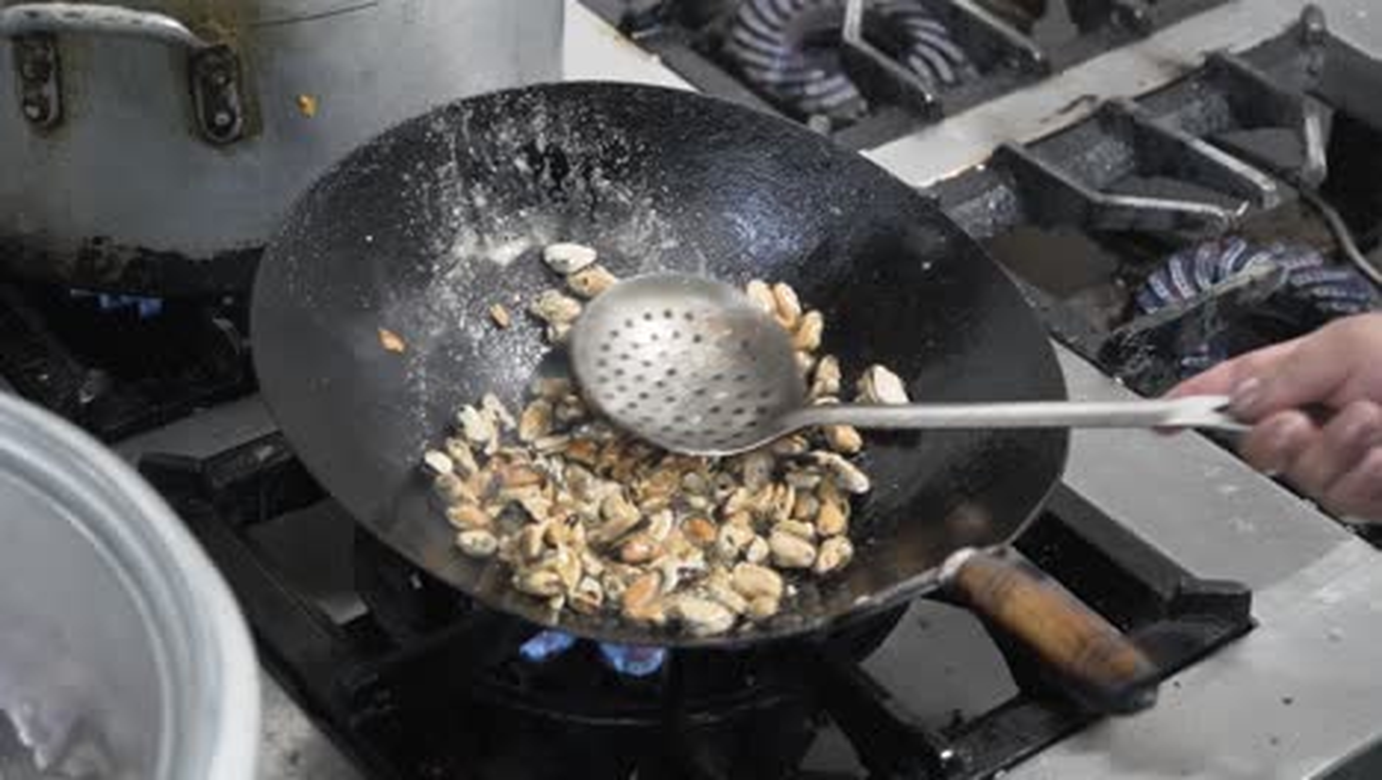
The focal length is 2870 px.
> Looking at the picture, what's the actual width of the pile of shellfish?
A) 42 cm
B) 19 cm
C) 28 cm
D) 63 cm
B) 19 cm
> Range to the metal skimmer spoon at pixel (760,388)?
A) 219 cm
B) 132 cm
B) 132 cm
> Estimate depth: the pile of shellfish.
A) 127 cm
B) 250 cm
A) 127 cm
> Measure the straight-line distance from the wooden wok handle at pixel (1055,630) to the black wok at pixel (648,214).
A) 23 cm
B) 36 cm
B) 36 cm
